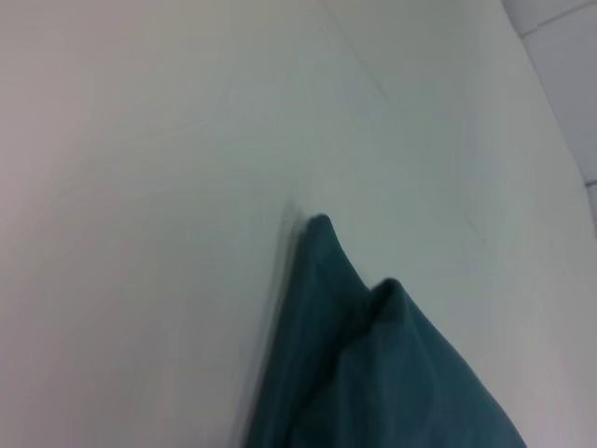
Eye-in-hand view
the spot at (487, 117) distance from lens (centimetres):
61.3
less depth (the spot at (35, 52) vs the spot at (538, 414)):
spot at (35, 52)
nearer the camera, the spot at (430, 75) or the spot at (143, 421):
spot at (143, 421)
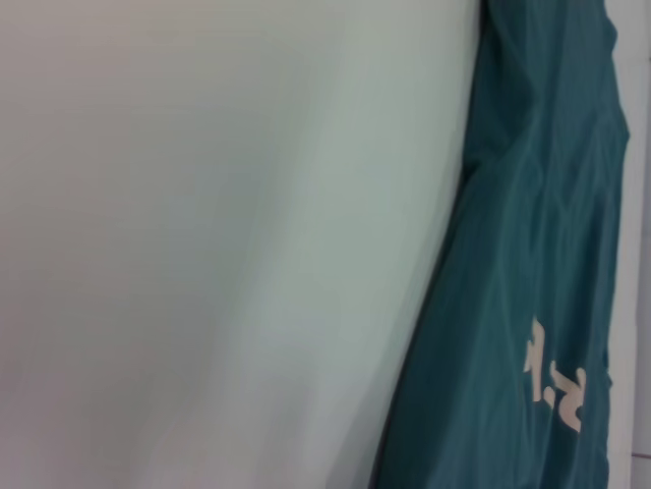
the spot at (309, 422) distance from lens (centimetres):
18.7
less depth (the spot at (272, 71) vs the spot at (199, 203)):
spot at (199, 203)
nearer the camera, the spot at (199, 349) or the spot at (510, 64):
spot at (199, 349)
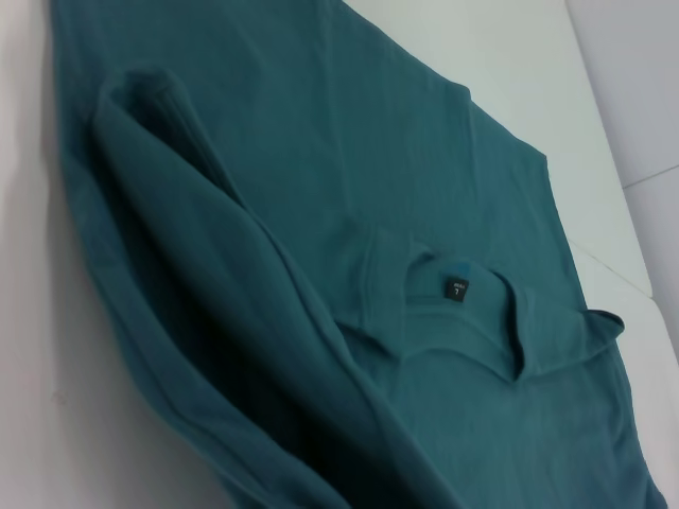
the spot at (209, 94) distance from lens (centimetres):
31.0
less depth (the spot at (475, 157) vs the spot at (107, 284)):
spot at (107, 284)
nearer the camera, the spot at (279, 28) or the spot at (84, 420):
spot at (84, 420)
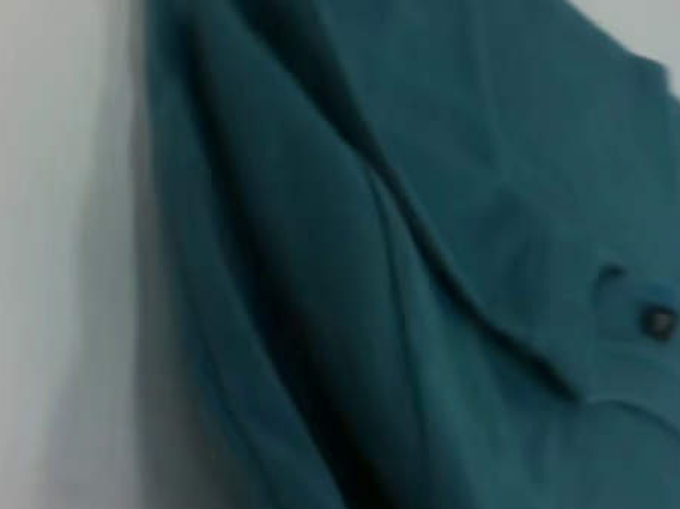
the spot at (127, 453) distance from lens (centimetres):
19.5
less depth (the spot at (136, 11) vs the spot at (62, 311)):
spot at (62, 311)
